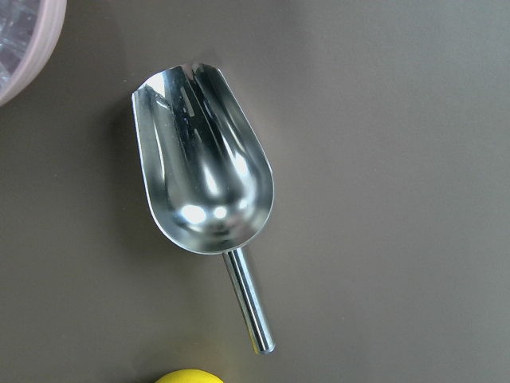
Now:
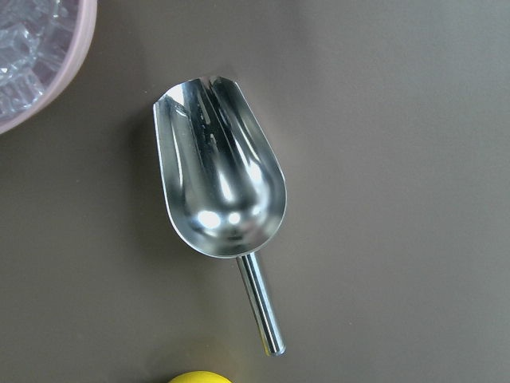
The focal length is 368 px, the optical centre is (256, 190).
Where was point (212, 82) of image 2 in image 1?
[194, 70]
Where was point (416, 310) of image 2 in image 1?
[409, 304]
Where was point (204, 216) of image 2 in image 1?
[188, 211]
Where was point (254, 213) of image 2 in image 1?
[241, 207]
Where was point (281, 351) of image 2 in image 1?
[271, 349]
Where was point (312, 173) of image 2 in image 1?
[301, 165]
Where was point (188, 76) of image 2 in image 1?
[169, 64]
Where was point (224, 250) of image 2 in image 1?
[209, 245]
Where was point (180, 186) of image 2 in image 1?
[162, 179]
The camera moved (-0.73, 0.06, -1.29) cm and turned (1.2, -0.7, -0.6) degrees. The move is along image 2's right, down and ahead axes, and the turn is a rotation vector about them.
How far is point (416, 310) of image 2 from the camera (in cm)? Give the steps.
Same point in image 1: (409, 304)
Lens distortion: small
Corrected for the turn = (409, 304) rotated by (-1.2, 0.7, 0.6) degrees = (414, 315)
Disparity in y = 315 − 310 = 5 px, too small to triangulate
Estimated depth ≈ 38.1 cm
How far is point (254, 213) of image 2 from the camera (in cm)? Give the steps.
Same point in image 1: (241, 207)
Lens distortion: small
Corrected for the turn = (241, 207) rotated by (-1.2, 0.7, 0.6) degrees = (245, 215)
Disparity in x = 245 − 254 = -9 px, too small to triangulate
Estimated depth ≈ 31.6 cm
